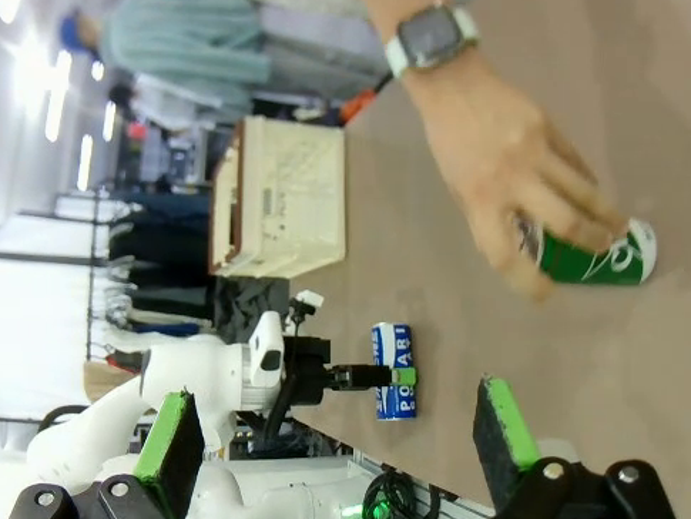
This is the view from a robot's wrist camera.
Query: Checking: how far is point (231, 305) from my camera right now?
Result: Approximately 6.4 feet.
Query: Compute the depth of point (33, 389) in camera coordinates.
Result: Approximately 6.5 feet.
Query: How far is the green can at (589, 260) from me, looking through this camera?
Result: Approximately 1.1 feet.
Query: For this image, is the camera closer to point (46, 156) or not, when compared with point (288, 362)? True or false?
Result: False.
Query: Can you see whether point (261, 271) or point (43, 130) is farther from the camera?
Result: Point (43, 130).
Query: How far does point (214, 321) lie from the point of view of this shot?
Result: Approximately 6.4 feet.
